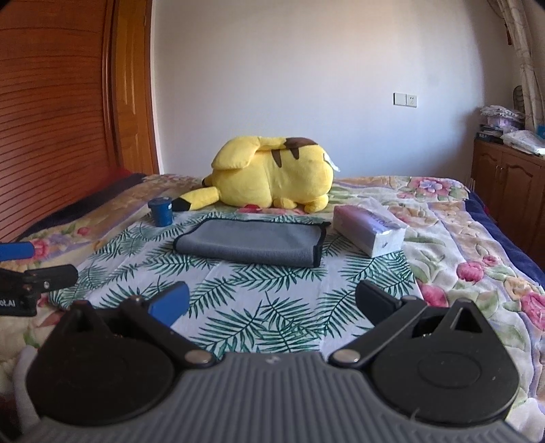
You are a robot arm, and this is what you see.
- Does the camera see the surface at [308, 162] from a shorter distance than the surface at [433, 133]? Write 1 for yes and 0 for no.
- 1
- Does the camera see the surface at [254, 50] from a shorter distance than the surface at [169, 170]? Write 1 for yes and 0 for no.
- 1
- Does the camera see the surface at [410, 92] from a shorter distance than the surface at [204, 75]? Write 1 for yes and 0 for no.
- 1
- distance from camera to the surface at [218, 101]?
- 6 ft.
